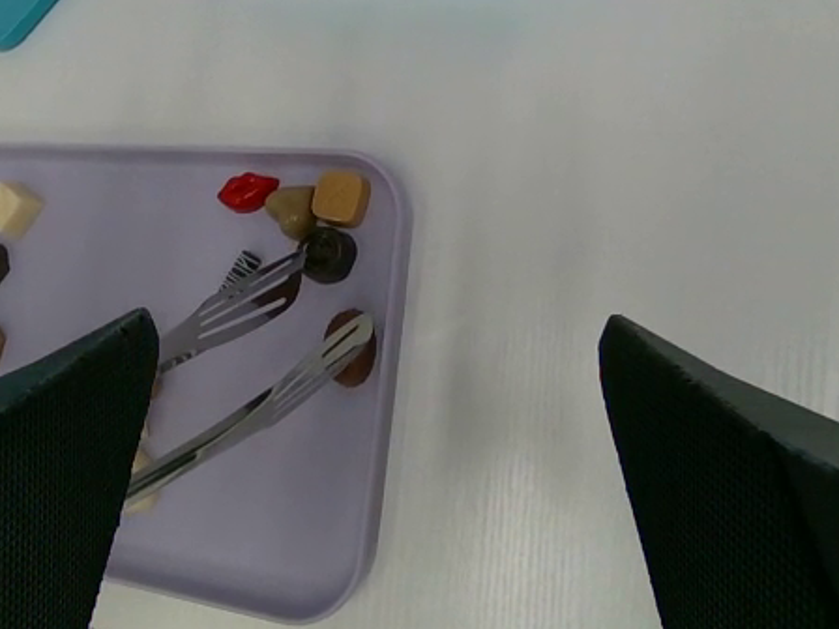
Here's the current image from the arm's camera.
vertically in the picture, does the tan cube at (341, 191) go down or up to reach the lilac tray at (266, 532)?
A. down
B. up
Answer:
A
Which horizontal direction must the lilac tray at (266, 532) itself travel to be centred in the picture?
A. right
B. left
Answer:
A
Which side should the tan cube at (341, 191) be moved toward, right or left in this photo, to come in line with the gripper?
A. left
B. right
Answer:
B
